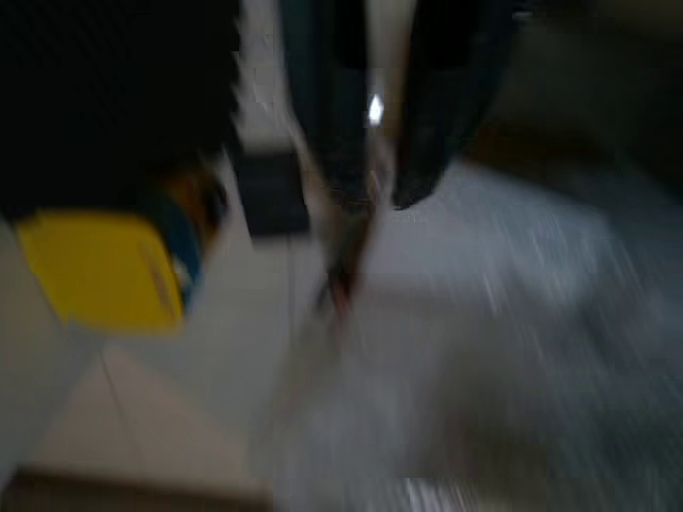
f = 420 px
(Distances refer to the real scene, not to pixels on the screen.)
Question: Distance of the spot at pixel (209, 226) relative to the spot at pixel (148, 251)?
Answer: 21.4 centimetres

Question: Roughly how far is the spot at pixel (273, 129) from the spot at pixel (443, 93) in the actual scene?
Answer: 78.5 centimetres

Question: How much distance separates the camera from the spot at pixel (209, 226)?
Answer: 85.2 centimetres

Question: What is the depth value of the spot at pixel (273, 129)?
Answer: 80.4 centimetres

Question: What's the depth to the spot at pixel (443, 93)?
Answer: 6.9 centimetres

